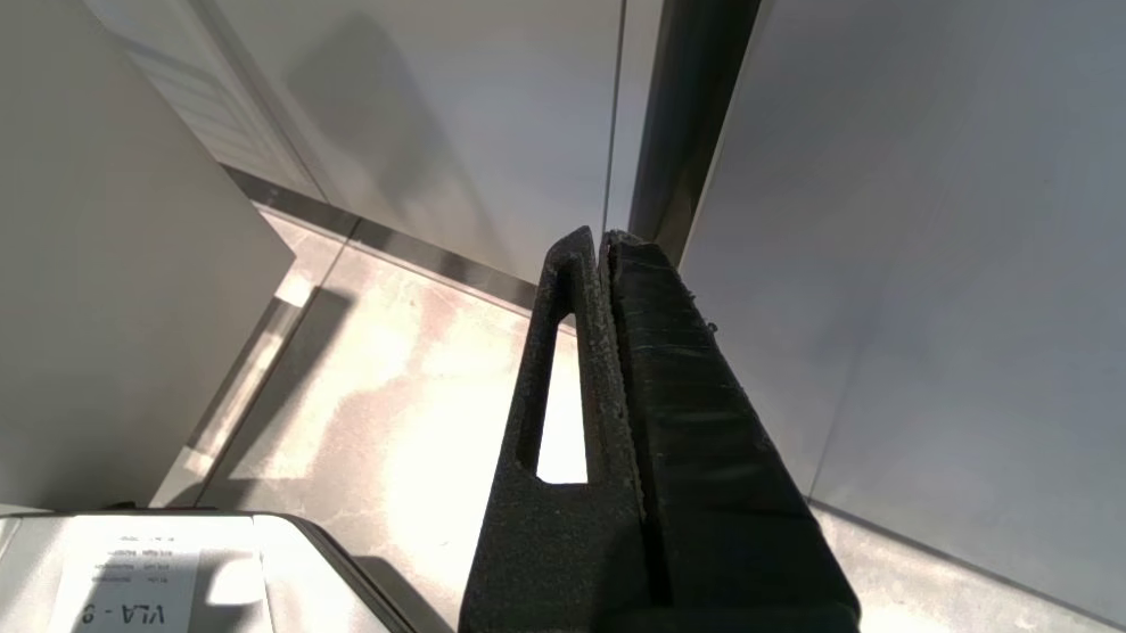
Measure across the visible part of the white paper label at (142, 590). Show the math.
Real span ≈ 10.1 cm
Edges: (59, 585), (192, 594)
Span in pixels = √((192 − 59)² + (594 − 585)²) = 133 px
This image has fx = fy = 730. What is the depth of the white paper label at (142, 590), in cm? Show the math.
Depth = focal length × real span ÷ span in pixels = 730 × 10.1 ÷ 133 = 55.4 cm
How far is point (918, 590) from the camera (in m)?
0.73
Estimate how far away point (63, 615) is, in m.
0.53
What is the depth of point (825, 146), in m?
0.25
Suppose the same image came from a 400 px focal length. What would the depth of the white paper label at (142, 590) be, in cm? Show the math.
Depth = focal length × real span ÷ span in pixels = 400 × 10.1 ÷ 133 = 30.4 cm
